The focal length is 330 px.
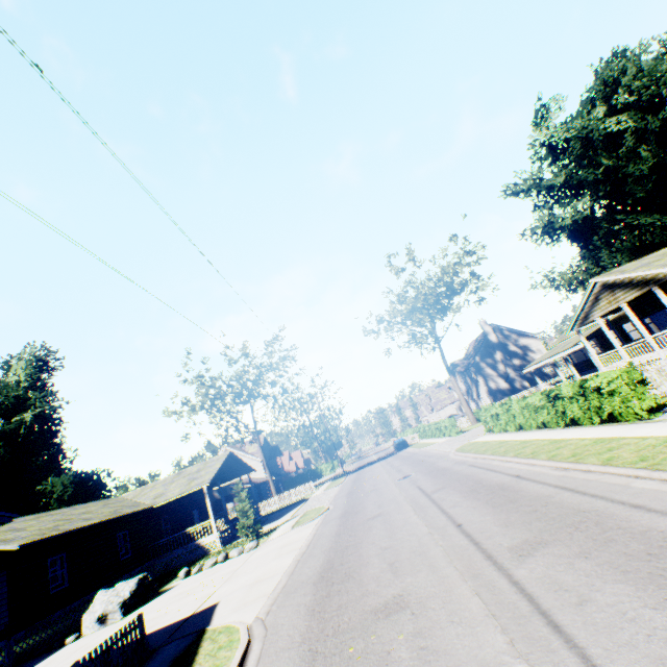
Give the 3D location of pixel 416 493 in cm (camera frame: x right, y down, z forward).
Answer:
(365, 706, 1471)

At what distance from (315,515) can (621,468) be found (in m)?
16.5

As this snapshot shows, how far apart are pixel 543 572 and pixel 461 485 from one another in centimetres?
815

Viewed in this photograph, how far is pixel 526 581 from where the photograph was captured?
512 centimetres

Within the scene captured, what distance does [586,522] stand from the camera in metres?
6.13

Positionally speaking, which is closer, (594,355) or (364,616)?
(364,616)

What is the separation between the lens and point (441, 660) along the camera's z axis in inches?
167

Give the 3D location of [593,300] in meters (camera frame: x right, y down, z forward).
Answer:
(18.27, -2.31, 23.44)

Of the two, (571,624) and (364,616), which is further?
(364,616)

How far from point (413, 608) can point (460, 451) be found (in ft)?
55.4

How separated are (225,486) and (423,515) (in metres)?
41.1

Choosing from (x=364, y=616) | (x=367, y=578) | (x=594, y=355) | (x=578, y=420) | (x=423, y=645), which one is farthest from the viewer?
(x=594, y=355)

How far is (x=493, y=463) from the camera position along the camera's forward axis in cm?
1437

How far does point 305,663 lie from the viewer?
5430mm

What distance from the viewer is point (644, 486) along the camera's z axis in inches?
260

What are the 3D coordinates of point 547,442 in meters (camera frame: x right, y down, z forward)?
(8.60, 4.37, 13.39)

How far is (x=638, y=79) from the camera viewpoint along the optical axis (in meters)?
38.2

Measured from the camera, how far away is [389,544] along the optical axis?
30.9 feet

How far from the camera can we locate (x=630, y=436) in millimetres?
9766

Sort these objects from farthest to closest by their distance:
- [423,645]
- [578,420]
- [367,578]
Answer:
[578,420] > [367,578] > [423,645]

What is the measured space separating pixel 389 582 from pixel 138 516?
79.7 ft

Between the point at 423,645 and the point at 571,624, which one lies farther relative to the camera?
the point at 423,645

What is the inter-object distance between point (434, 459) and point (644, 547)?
777 inches
